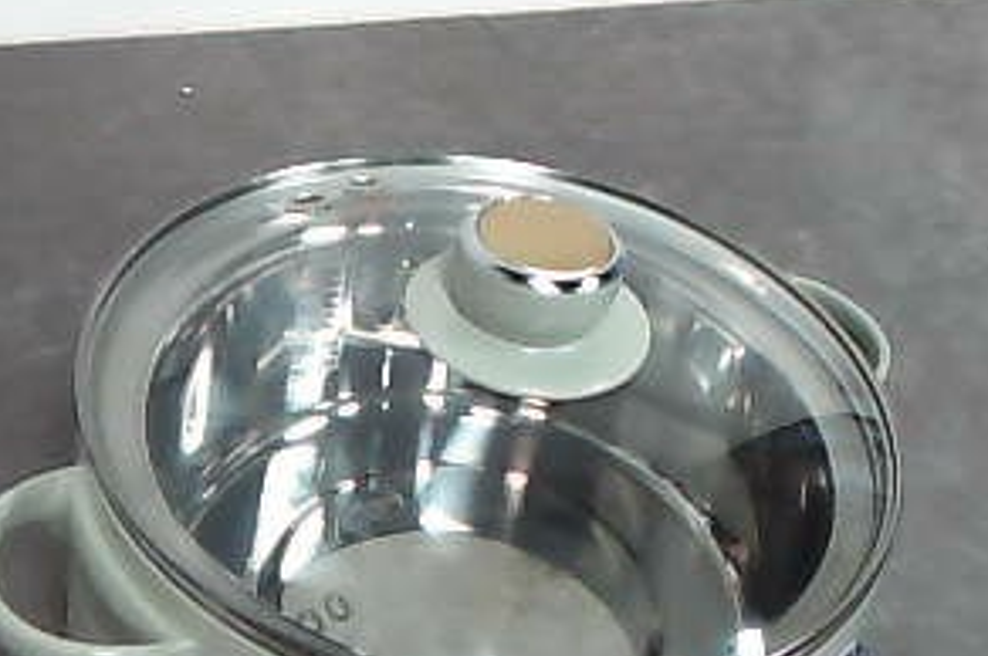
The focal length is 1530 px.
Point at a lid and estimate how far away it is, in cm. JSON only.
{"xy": [495, 508], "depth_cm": 56.7}
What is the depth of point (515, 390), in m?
0.403
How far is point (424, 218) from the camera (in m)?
0.518
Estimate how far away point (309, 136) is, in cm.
78.4
